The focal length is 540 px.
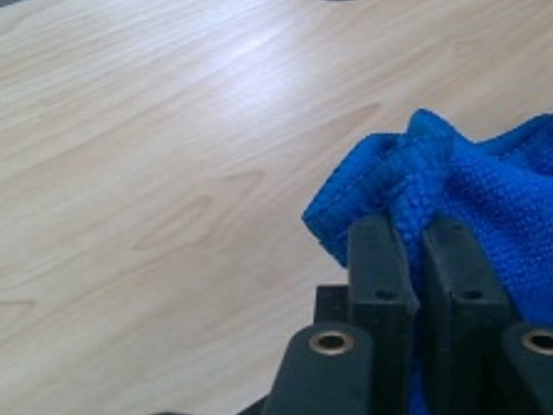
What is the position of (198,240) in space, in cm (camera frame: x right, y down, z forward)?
(-2.9, 1.3, 21.3)

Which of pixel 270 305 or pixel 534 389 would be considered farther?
pixel 270 305

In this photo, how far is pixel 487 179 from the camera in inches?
4.02

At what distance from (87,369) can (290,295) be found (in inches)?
2.79

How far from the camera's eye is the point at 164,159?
0.242 m

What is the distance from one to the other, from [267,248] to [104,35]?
0.165m

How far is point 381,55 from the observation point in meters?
0.288

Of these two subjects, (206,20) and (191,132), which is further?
(206,20)

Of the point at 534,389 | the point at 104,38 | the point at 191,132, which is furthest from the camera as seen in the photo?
the point at 104,38

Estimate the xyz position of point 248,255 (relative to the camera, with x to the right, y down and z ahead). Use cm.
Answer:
(-1.0, 1.9, 20.8)

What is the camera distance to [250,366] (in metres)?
0.180

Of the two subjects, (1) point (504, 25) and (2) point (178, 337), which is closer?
(2) point (178, 337)

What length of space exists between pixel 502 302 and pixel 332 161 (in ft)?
0.560

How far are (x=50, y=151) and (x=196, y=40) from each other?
0.099 meters

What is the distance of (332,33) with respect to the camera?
0.988 feet

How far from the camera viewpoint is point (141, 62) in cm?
28.5

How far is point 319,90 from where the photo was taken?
0.270 meters

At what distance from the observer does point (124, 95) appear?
0.270m

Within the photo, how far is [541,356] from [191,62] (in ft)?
0.831

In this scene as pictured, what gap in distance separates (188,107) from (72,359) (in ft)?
0.418

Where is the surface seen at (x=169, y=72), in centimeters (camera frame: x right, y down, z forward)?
(-5.2, -6.7, 28.0)

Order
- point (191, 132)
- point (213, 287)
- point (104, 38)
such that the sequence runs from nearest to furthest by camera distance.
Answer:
point (213, 287) → point (191, 132) → point (104, 38)

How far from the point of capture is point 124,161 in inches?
9.52
